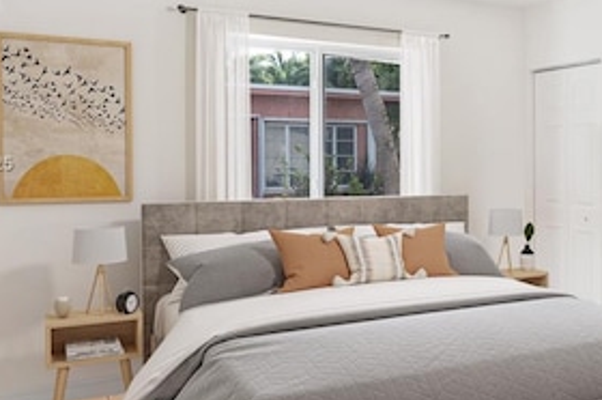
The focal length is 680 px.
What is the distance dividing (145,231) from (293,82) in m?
1.35

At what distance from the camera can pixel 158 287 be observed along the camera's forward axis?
4.10 meters

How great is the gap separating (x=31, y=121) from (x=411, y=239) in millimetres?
2189

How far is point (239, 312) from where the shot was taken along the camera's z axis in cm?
315

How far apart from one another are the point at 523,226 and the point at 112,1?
3.20m

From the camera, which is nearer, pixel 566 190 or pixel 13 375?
pixel 13 375

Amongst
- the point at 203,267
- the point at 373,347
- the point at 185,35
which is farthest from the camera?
the point at 185,35

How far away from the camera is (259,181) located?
14.7 feet

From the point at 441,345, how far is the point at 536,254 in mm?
2920

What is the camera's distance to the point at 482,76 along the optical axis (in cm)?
502

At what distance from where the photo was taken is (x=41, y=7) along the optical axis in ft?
13.1

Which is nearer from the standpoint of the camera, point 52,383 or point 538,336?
point 538,336

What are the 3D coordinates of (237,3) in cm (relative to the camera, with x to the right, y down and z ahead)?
(-37, -125, 435)

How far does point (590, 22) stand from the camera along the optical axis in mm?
4468

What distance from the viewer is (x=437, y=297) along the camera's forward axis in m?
3.18

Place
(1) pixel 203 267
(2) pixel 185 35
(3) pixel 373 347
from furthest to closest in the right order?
1. (2) pixel 185 35
2. (1) pixel 203 267
3. (3) pixel 373 347

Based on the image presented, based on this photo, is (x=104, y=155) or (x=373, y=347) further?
(x=104, y=155)

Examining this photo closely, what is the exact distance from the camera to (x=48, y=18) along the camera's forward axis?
4.01 meters

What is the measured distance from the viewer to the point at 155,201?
14.0 feet

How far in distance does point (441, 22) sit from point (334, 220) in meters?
1.71

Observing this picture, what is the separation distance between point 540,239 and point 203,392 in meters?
3.40

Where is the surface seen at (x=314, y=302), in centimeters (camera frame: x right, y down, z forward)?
(8, 47, 323)

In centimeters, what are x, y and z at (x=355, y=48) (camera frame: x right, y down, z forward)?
(40, -105, 464)
